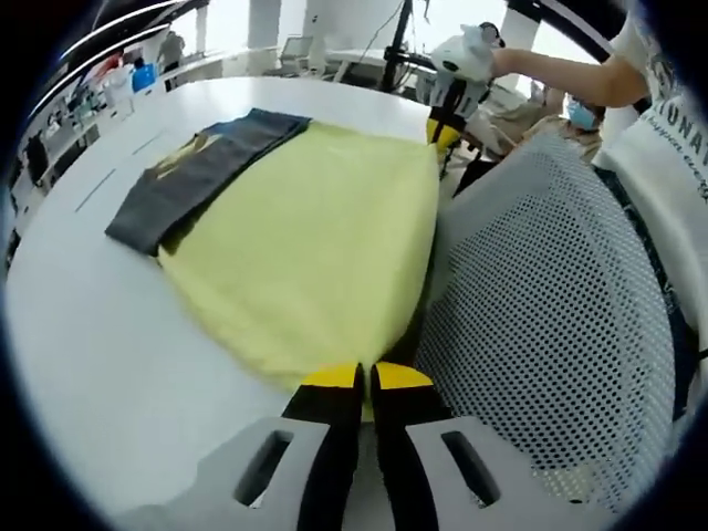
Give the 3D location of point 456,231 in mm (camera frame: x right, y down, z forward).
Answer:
(81, -27, 197)

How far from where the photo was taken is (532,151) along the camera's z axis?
14.0 cm

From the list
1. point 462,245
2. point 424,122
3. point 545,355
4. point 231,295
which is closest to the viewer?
point 545,355

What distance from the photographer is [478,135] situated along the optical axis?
1.330 meters

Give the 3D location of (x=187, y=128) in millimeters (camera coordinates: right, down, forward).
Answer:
(-364, -274, 318)

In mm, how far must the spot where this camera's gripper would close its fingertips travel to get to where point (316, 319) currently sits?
51

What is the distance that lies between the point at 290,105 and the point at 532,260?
1.666 ft

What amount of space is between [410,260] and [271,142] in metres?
0.273

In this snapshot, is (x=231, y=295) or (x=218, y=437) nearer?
(x=218, y=437)

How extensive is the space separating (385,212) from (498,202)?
0.106m

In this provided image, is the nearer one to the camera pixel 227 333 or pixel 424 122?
pixel 227 333

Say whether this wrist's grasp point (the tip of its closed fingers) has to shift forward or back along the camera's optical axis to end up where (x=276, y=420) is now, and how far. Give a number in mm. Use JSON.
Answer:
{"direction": "back", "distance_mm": 66}

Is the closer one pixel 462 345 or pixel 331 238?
pixel 462 345

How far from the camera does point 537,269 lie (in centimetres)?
10.7

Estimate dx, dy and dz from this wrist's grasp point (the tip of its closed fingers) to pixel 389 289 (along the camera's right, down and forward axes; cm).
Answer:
(1.9, -3.3, 3.1)

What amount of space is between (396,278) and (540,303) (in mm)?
95

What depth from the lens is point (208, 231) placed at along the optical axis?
0.191 metres

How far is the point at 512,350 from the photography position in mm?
99

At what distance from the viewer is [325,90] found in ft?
1.639

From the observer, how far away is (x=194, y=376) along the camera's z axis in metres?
0.121

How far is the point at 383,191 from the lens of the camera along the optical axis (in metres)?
0.253

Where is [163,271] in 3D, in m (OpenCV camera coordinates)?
(-0.187, 0.008, 0.157)

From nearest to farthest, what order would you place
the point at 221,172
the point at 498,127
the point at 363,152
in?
the point at 221,172 < the point at 363,152 < the point at 498,127

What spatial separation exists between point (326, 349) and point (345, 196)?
0.163m

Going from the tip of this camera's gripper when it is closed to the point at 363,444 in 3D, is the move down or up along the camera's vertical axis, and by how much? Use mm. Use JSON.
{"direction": "down", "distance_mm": 74}

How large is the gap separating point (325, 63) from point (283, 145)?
7.920 feet

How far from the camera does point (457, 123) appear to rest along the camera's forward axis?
272mm
